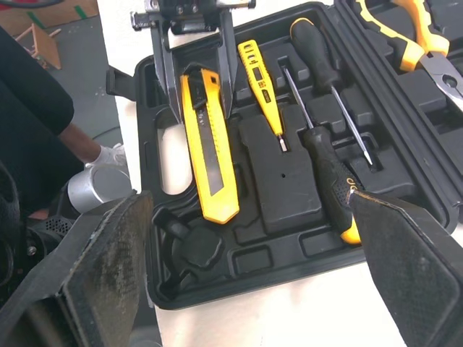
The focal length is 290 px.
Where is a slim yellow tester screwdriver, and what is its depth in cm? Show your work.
Pixel: (262, 72)
Endpoints: (257, 99), (274, 93)
Size in the image = sqrt((274 - 257)**2 + (99 - 93)**2) = 18 px
Physical size ~ 1.5 cm
Distance from the camera = focal length * physical size / size in the image = 290 * 1.5 / 18 = 24.2 cm
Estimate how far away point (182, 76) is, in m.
0.25
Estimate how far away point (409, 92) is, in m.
0.21
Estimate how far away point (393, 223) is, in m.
0.07
